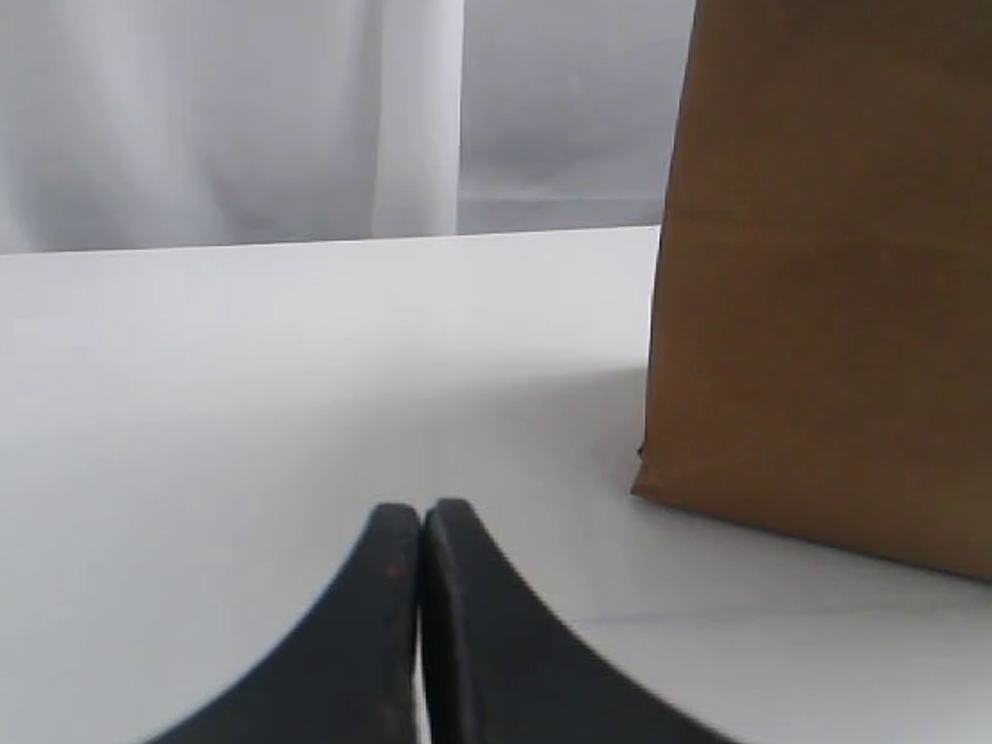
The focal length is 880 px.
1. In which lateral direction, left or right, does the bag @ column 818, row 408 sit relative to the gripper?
right
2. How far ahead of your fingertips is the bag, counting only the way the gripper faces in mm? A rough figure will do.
206
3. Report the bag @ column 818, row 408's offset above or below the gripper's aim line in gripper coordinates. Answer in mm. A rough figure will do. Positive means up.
-61
